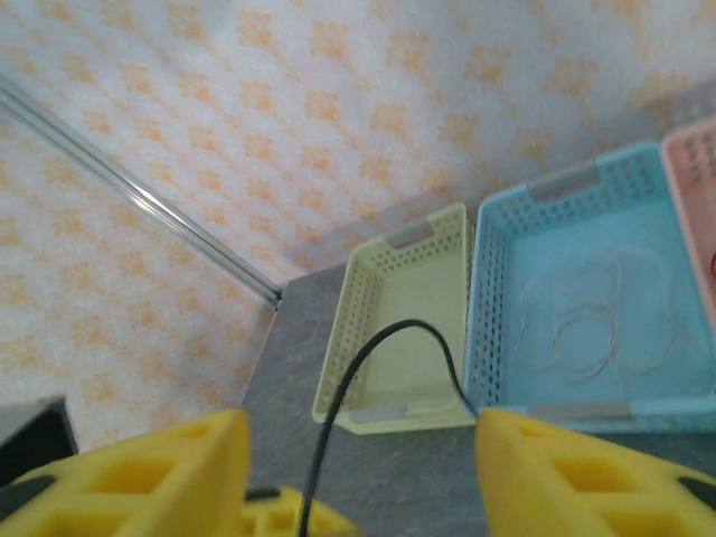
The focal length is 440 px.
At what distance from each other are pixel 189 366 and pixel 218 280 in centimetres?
18.8

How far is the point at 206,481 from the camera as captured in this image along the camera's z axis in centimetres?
7.0

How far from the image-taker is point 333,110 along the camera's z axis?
0.600 m

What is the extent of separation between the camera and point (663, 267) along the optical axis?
1.496 feet

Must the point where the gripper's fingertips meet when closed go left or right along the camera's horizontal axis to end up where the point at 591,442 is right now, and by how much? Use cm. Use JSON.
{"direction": "right", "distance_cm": 3.8}

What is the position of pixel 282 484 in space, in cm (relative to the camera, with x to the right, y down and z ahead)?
(-11.5, 31.6, 62.5)

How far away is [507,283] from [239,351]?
59.7cm

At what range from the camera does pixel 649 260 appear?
1.547ft

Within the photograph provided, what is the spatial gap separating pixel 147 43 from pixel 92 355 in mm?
491

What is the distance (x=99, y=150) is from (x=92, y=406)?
1.441 feet

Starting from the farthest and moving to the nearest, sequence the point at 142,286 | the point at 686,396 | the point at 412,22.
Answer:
the point at 142,286 → the point at 412,22 → the point at 686,396

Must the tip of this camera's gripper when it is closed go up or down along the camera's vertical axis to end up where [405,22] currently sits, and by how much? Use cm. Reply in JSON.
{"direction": "up", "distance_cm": 30.6}

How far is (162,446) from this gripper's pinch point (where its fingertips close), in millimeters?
40

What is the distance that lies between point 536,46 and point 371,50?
0.610 feet

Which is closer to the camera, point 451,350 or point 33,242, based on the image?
point 451,350

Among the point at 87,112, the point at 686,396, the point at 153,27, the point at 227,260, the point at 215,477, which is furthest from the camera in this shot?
the point at 227,260

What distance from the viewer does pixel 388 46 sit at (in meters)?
0.512

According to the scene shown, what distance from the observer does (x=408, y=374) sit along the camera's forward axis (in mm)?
594

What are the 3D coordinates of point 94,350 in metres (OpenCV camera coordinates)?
(-0.443, 0.142, 0.717)

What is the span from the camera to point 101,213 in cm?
77.3

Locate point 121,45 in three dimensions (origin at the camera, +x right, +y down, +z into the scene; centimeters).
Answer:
(-33.1, -30.2, 59.5)

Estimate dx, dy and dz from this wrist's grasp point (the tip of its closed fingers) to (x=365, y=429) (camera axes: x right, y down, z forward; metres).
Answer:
(0.003, 0.176, 0.467)

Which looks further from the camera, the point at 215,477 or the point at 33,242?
the point at 33,242

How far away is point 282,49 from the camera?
1.793 ft

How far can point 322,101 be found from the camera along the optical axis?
0.593 m

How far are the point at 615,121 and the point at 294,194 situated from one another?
18.98 inches

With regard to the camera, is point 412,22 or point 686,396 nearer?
point 686,396
